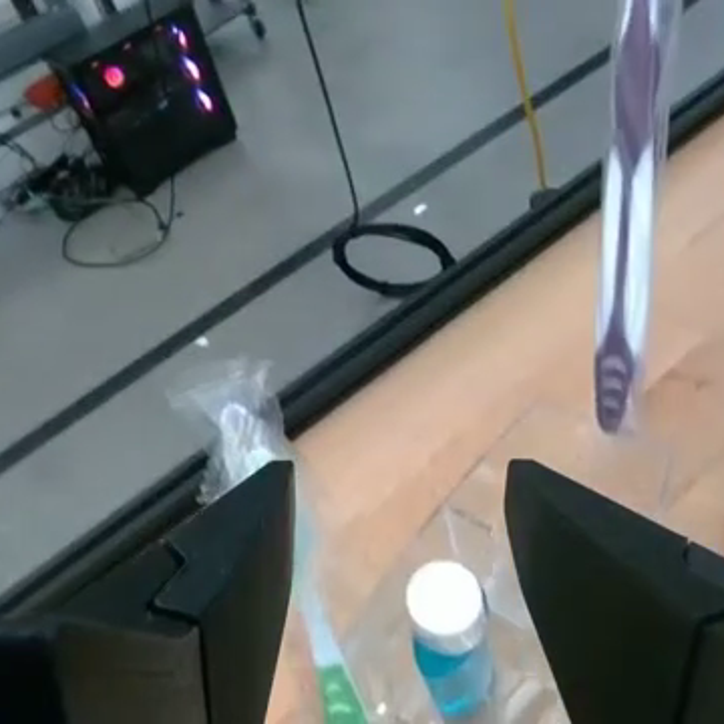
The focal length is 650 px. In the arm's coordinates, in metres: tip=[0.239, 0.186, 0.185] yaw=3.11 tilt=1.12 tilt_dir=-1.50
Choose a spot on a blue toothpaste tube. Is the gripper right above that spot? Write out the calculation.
Blue toothpaste tube: pixel (443, 616)
Spot straight below the gripper: below the image
Gap right in the image ≈ 0.001 m
Gap up in the image ≈ 0.015 m
Image right, in the arm's axes = (cos(yaw), sin(yaw)) = (cos(3.11), sin(3.11)) = (-1.000, 0.032)
Image up, in the arm's axes = (-sin(yaw), cos(yaw)) = (-0.032, -1.000)
Move = gap right × image right + gap up × image up = 0.001 × (-1.000, 0.032) + 0.015 × (-0.032, -1.000) = (-0.001, -0.015) m
New position = tip + move = (0.239, 0.186) + (-0.001, -0.015) = (0.238, 0.171) m
Length of the move = √((-0.001)² + (-0.015)²) = 0.015 m
Lined up (within 0.02 m)? 0.015 < 0.02, so yes
